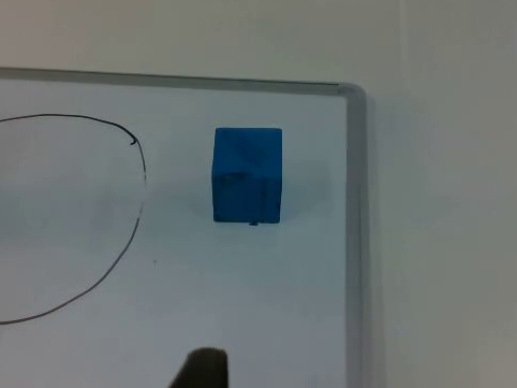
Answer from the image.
will need to grip the blue cube at <247, 174>, how wide is it
Answer in m. Leave out the unit.
0.048
Looking at this picture, how long is the blue cube at <247, 174>, in m? Leave out the unit.
0.069
what depth is the blue cube at <247, 174> at
Answer in m. Leave out the unit.
0.445
